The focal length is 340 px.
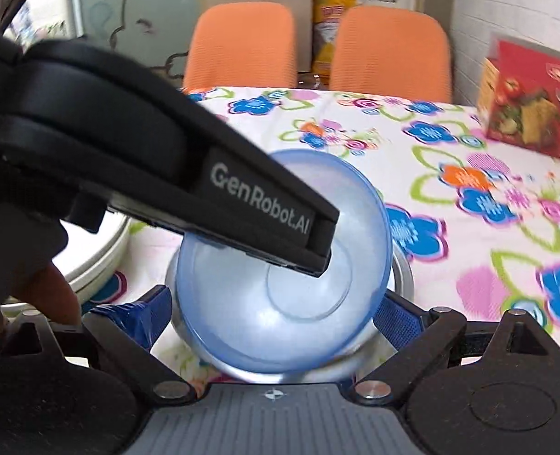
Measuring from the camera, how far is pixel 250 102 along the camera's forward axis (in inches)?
21.45

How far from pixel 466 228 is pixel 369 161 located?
144 millimetres

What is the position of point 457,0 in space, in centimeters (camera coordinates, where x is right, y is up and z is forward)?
(72.5, 89.9, 102.1)

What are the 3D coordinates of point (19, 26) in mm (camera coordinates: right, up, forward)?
(-1690, 1265, 1440)

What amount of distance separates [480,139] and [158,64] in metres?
1.594

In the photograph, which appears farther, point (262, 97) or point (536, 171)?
point (262, 97)

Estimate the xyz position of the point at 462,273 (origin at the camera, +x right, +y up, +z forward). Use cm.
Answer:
(14.8, -3.9, 25.1)

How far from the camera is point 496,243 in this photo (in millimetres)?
275

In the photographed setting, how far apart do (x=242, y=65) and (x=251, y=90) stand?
1.428ft

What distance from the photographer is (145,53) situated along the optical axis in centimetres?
150.3

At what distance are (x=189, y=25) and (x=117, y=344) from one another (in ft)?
5.557

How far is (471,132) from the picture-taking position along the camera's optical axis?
0.466 meters

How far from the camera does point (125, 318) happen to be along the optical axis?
9.5 centimetres

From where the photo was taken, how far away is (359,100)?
0.556 metres

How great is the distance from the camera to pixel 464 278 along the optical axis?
0.246 m

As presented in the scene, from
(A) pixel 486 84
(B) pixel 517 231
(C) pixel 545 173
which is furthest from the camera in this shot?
(A) pixel 486 84

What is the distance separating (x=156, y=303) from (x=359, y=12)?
1.038m

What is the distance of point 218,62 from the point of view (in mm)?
968

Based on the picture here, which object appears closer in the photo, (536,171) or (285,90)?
(536,171)

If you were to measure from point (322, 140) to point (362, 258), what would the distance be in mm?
332

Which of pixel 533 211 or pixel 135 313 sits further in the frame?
pixel 533 211

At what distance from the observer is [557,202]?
0.320 meters

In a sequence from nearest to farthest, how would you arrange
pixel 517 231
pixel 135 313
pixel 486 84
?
1. pixel 135 313
2. pixel 517 231
3. pixel 486 84
